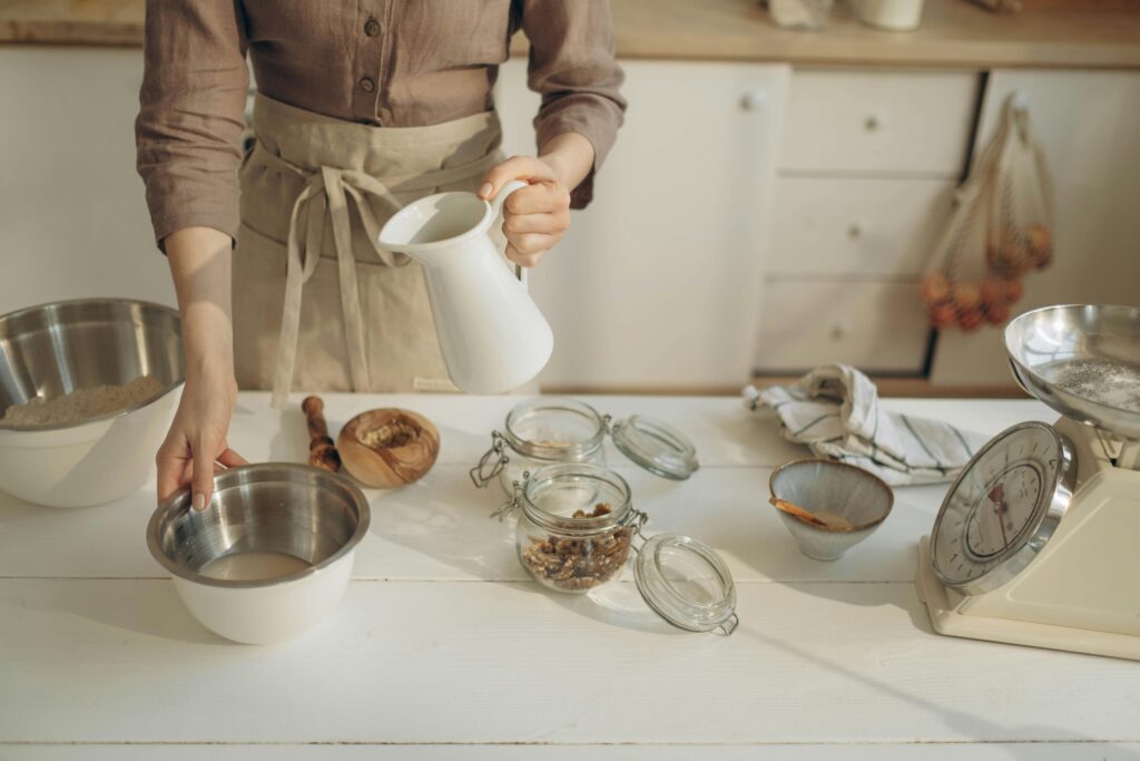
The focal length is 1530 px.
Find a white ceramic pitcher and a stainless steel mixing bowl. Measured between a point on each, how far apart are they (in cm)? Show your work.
White ceramic pitcher: at (473, 291), depth ~ 141.2 cm
Stainless steel mixing bowl: at (264, 527), depth ~ 154.2 cm
Gap in the image plane ~ 31.7 cm
Depth gap = 154.2 - 141.2 = 13.0 cm
Straight-line distance = sqrt(gap in the image plane**2 + depth gap**2) = sqrt(31.7**2 + 13.0**2) = 34.3 cm
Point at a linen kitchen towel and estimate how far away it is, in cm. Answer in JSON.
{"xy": [865, 427], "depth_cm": 170.7}
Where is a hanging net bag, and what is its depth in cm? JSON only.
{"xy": [994, 230], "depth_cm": 283.3}
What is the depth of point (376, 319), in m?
1.935
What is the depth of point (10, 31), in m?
2.504
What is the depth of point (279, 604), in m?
1.400
